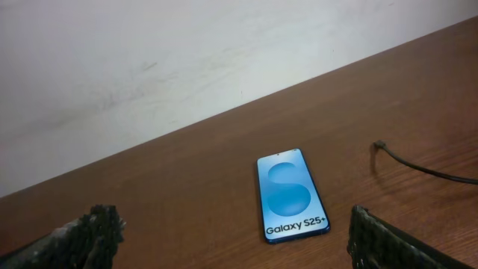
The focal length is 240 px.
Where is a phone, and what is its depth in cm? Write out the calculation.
Position in the image: (294, 215)
Edges: (261, 201), (316, 190)
Span in pixels = √((316 − 261)² + (201 − 190)²) = 56 px
Physical span ≈ 7.3 cm
Depth = focal length × physical span / span in pixels = 240 × 7.3 / 56 = 31.3 cm
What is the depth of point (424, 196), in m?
0.27
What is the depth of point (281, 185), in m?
0.34
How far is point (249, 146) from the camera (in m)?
0.47
